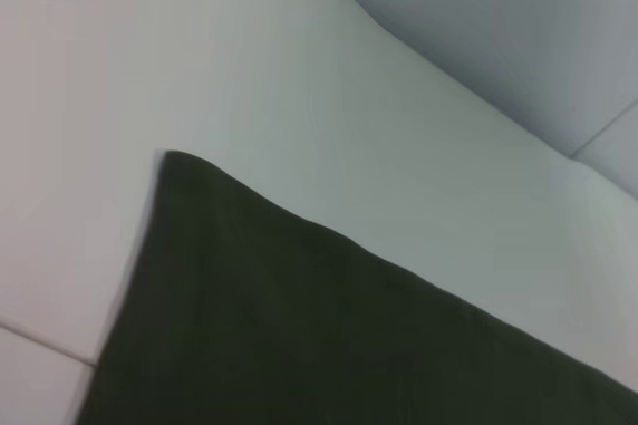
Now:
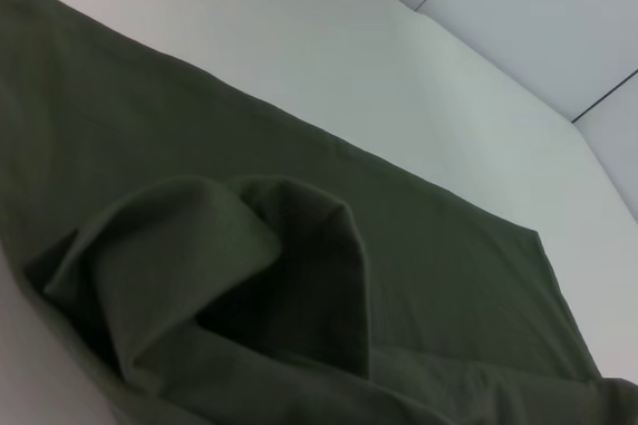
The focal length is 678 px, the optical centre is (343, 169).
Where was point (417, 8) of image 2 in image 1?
[573, 155]
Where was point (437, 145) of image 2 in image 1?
[591, 315]
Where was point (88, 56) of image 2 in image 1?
[234, 227]
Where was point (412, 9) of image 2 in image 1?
[566, 156]
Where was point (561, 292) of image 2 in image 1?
out of view
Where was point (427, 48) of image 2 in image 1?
[583, 200]
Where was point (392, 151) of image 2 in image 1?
[537, 323]
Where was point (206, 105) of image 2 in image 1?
[341, 274]
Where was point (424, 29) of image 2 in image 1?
[580, 179]
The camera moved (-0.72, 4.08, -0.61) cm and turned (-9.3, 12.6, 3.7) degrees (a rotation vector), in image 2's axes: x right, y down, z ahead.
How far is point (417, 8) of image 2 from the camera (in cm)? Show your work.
Same point in image 1: (573, 155)
Lens distortion: small
Without the rotation = (573, 155) rotated by (9.3, -12.6, -3.7) degrees = (413, 37)
Shift in y = 37 − 8 = 29 px
Pixels from centre = 37 − 169 = -132 px
Depth = (focal length × move down − pixels from centre × move ahead) ÷ shift = (678 × 4.08 − (-132) × (-0.61)) ÷ 29 = (2766.24 − 80.52) ÷ 29 = 2685.72 ÷ 29 = 92.6 cm
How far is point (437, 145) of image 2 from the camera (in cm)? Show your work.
Same point in image 1: (591, 315)
Lens distortion: small
Without the rotation = (591, 315) rotated by (9.3, -12.6, -3.7) degrees = (434, 187)
Shift in y = 187 − 145 = 42 px
Pixels from centre = 187 − 169 = 18 px
Depth = (focal length × move down − pixels from centre × move ahead) ÷ shift = (678 × 4.08 − 18 × (-0.61)) ÷ 42 = (2766.24 − (-10.98)) ÷ 42 = 2777.22 ÷ 42 = 66.1 cm
